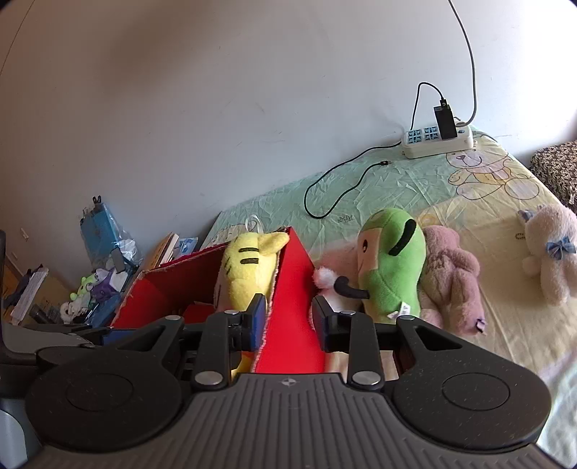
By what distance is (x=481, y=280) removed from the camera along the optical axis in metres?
0.26

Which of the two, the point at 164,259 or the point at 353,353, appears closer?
the point at 353,353

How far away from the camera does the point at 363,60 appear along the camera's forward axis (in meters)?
0.52

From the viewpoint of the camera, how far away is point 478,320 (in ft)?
0.65

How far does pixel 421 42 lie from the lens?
46.1 centimetres

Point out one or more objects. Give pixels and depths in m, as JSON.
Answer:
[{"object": "mauve plush", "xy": [451, 281], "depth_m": 0.246}, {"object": "red wall", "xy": [289, 307], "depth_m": 0.249}]

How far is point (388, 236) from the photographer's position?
0.25 m

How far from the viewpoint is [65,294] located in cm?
96.0

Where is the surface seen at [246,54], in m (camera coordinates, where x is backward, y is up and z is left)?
(-0.536, 0.434, 0.106)

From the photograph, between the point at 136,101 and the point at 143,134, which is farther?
the point at 143,134

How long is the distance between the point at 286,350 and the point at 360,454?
0.651 ft

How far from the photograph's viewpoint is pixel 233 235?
65.1 cm

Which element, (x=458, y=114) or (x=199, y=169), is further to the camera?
(x=199, y=169)

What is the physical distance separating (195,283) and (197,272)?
2.6cm

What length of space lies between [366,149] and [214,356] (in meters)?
0.68

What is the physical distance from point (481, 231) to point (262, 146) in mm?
559

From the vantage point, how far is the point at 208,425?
0.04 m

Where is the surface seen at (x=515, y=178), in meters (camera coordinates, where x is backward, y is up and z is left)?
(-0.339, 0.097, -0.392)
